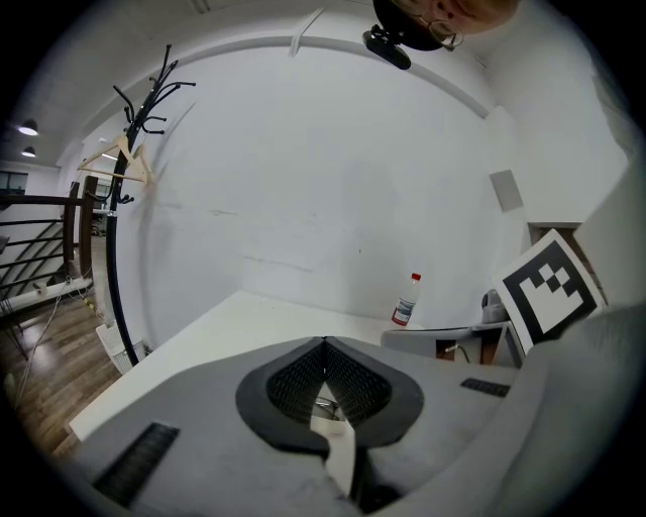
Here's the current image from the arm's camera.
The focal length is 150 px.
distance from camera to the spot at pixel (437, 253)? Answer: It's 59.2 centimetres away.
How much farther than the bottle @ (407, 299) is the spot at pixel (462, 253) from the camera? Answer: I'd say 9.9 centimetres.
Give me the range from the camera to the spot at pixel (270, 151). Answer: Somewhere near 52.8 centimetres.
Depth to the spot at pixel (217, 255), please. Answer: Maybe 56.4 centimetres.
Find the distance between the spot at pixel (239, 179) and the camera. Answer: Roughly 53.6 centimetres from the viewpoint.
